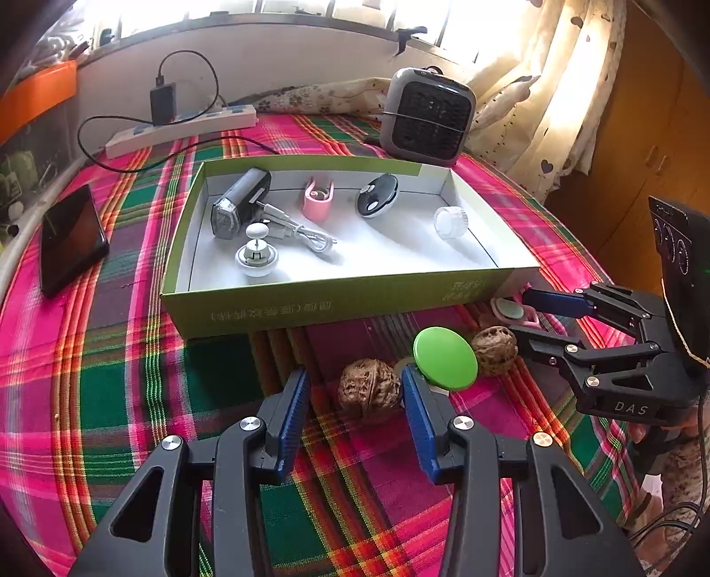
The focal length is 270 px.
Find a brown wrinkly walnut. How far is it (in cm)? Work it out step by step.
Pixel: (371, 389)
Edge pixels: (338, 391), (399, 382)
Size in pixels = √((399 − 338)² + (391 − 382)²) = 62 px
Actual size ≈ 2.6 cm
Depth = focal length × actual size ÷ size in pixels = 270 × 2.6 ÷ 62 = 11.3 cm
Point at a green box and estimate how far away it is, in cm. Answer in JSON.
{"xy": [390, 263], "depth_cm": 18.9}
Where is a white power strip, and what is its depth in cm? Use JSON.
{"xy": [235, 117], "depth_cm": 31.6}
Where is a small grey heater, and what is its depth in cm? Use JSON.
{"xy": [430, 111], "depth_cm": 27.5}
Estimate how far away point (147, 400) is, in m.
0.10
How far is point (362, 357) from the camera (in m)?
0.14
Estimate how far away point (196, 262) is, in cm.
15.4
